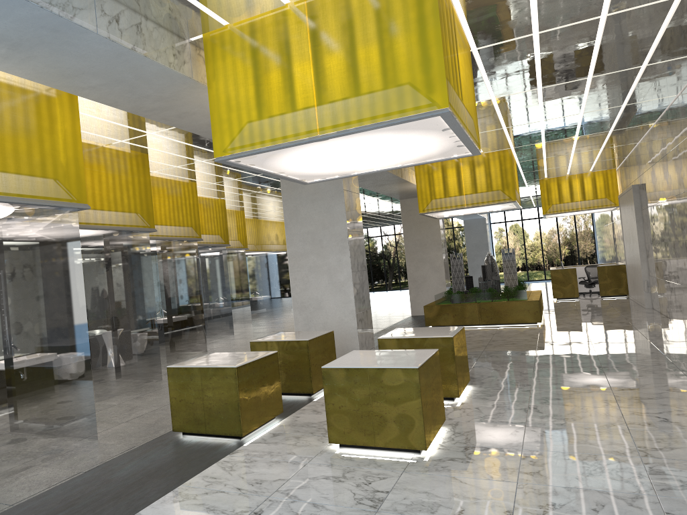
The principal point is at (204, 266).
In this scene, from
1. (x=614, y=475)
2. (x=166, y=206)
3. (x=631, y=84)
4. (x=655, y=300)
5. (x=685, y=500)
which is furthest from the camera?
(x=655, y=300)

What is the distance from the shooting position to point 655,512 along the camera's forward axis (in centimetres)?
524

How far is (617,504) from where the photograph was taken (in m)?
5.47

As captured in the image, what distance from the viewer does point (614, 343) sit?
14249 mm

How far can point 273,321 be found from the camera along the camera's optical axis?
29943 millimetres

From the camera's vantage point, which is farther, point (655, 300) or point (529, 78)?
point (655, 300)

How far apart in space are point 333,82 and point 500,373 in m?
8.06

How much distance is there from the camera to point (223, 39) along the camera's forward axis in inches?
310

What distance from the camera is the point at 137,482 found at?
7.29 meters

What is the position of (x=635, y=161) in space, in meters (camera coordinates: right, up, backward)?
(15.91, 3.84, -21.10)

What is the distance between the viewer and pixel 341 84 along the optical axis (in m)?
7.04

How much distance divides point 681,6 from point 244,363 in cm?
841

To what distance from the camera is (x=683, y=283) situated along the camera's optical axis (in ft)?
50.4

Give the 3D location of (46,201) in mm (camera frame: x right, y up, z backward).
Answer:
(-2435, 1001, -8851)

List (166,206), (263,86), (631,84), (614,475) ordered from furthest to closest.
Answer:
(166,206) → (631,84) → (263,86) → (614,475)

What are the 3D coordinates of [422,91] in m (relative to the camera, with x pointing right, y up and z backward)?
(2.50, 2.00, -6.56)

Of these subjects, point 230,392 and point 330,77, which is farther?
point 230,392

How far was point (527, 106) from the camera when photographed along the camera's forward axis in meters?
13.6

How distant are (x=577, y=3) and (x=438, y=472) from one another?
6.75 metres

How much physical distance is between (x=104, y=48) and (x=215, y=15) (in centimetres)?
166

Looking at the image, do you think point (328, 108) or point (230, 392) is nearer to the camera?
point (328, 108)

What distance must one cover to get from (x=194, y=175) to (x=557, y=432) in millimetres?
13044

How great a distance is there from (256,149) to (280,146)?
35 cm
